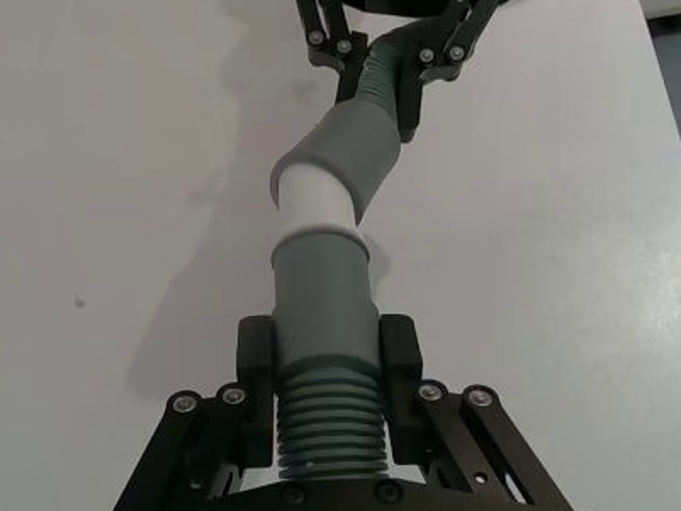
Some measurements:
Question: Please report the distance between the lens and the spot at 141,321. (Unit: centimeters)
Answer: Approximately 36.1 cm.

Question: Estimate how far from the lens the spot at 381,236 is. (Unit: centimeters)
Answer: Around 38.7 cm.

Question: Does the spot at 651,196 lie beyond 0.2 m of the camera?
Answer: yep

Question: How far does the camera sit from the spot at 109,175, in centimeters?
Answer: Its depth is about 42.0 cm.

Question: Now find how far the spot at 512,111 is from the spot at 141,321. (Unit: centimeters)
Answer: roughly 25.9 cm

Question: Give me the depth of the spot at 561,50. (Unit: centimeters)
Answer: Maybe 45.0 cm.

